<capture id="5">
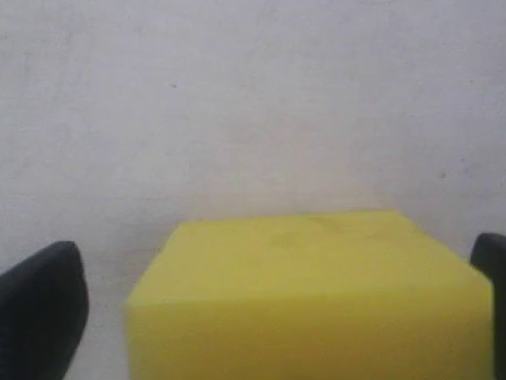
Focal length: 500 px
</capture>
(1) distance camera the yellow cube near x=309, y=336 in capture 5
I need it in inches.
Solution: About 2.9 in
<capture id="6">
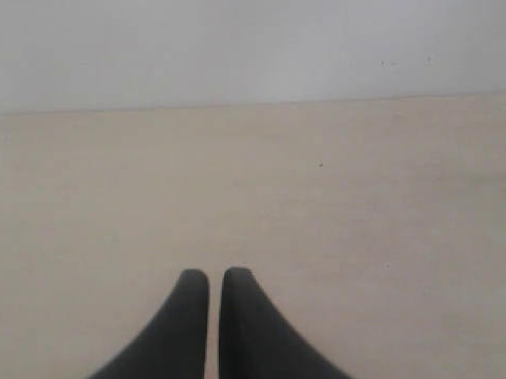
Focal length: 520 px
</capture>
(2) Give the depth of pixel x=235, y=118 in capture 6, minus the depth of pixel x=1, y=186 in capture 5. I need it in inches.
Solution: 19.8 in
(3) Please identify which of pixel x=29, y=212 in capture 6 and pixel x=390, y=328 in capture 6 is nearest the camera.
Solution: Pixel x=390, y=328 in capture 6
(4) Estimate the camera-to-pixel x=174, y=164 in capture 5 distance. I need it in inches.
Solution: About 5.1 in
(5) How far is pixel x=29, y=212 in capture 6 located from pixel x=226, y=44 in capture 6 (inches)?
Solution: About 11.8 in
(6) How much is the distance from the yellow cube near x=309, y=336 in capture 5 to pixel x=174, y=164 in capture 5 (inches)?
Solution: About 2.7 in
